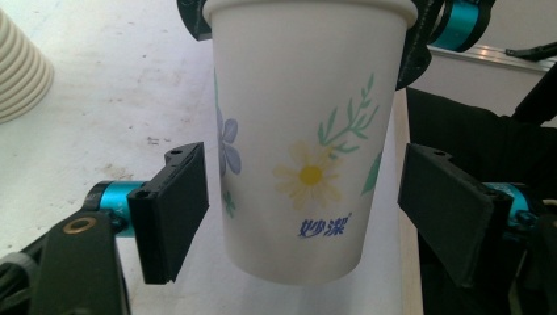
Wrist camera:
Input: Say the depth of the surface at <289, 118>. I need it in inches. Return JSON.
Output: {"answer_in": 2.8}
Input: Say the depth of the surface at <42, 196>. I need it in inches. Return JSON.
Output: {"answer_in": 6.8}
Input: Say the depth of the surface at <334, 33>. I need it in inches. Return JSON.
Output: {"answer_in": 2.6}
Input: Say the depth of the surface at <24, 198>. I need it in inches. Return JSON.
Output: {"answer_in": 6.8}
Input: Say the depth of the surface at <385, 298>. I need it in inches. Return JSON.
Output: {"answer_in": 5.9}
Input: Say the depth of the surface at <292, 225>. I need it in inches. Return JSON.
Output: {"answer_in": 3.2}
